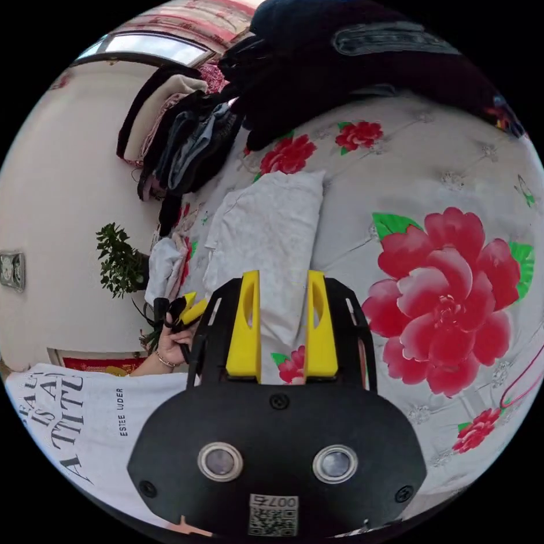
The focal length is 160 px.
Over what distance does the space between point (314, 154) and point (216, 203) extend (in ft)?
1.321

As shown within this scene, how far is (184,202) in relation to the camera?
92.7cm

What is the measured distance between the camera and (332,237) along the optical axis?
0.244 meters

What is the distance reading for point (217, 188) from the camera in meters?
0.593

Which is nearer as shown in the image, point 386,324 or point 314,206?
point 386,324

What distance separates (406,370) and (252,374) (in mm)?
214

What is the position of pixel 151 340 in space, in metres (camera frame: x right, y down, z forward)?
(-1.147, 0.642, 1.208)

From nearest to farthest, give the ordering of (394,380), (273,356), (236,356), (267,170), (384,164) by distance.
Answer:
(236,356) < (394,380) < (384,164) < (273,356) < (267,170)

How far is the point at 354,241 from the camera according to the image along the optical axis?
0.219m

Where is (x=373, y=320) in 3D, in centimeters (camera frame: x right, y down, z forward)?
(13.5, 6.4, 18.5)

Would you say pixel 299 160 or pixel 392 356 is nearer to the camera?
pixel 392 356

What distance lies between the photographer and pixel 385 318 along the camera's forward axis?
175 mm

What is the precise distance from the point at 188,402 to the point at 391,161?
336 mm

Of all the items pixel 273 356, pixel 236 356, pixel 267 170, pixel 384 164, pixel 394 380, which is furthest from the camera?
pixel 267 170

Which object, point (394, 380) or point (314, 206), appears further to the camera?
point (314, 206)

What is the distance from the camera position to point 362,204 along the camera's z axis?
8.42 inches

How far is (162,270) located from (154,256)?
13.1cm

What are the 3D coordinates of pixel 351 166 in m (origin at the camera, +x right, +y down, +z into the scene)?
(0.138, -0.186, 0.231)

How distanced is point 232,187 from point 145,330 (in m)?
1.848

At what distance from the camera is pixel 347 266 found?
22.2cm

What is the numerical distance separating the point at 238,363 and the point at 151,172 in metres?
1.550

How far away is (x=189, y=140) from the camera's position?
44.2cm

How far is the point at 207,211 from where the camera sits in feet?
1.991
